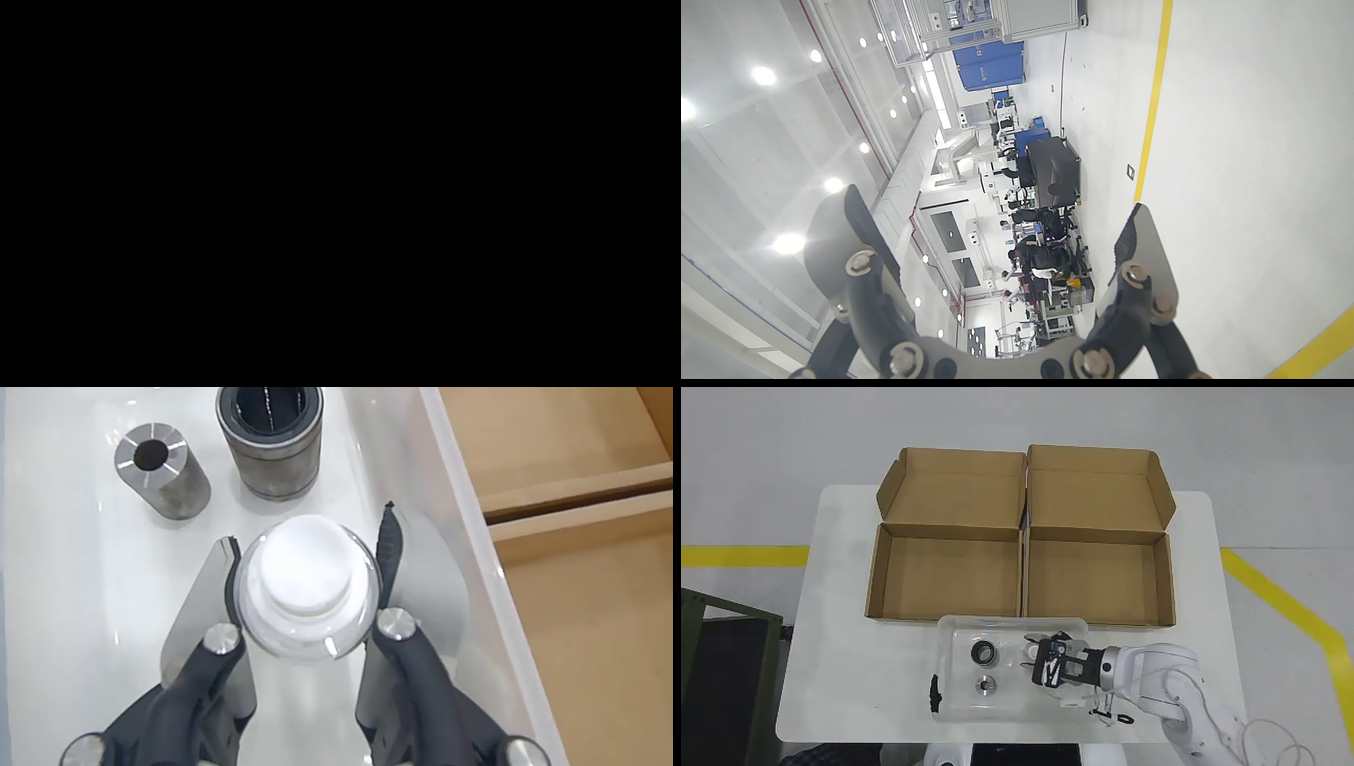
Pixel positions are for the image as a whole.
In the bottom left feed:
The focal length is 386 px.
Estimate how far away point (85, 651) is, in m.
0.22
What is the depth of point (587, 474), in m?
0.25
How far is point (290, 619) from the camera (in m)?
0.10
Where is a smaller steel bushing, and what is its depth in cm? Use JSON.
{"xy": [162, 471], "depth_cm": 19.6}
